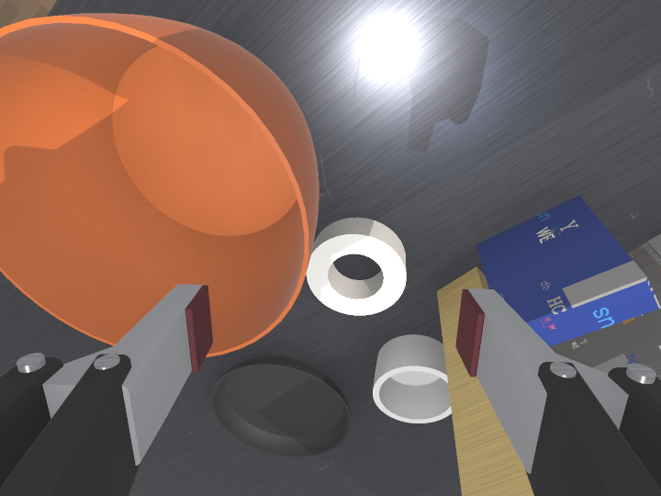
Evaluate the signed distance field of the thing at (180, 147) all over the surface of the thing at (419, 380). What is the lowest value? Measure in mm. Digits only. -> 103
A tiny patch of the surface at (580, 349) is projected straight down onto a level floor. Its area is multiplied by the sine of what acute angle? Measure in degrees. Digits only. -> 0
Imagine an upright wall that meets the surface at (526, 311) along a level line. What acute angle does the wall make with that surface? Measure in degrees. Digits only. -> 0
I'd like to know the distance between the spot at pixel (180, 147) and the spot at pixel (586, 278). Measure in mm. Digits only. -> 205
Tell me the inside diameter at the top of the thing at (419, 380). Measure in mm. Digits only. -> 47
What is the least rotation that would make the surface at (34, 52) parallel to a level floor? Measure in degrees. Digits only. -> 84
